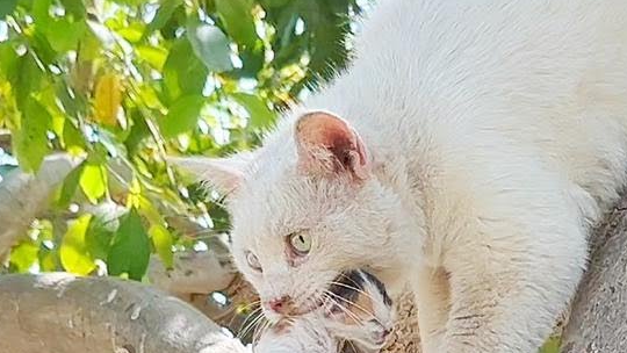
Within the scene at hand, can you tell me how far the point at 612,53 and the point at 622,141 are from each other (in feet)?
0.48

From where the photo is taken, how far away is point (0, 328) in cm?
302

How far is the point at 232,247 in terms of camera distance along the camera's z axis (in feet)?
8.39

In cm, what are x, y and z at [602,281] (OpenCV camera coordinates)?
(42, 15, 207)

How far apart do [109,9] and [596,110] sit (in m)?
2.20

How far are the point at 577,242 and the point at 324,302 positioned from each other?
0.44m

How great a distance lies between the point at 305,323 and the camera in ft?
7.64

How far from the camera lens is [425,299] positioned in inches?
98.4

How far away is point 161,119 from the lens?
2852mm

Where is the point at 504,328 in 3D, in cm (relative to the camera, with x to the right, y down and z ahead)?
(29, 23, 222)

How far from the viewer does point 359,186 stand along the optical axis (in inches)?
90.9

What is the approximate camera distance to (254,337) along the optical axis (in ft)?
8.43

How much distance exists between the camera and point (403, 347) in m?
2.75

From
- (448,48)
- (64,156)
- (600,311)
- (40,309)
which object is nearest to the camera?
(600,311)

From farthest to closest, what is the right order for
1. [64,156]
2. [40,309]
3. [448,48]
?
1. [64,156]
2. [40,309]
3. [448,48]

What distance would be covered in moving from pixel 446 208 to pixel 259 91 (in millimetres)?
1545

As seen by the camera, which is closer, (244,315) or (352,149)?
(352,149)

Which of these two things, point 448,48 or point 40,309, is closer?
point 448,48

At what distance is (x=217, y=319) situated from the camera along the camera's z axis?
3.99 m

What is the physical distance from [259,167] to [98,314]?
0.58 m

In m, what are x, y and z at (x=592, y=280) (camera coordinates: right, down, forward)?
(0.41, 0.15, 2.12)

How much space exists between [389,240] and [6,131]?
6.74ft

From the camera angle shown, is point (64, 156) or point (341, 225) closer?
point (341, 225)
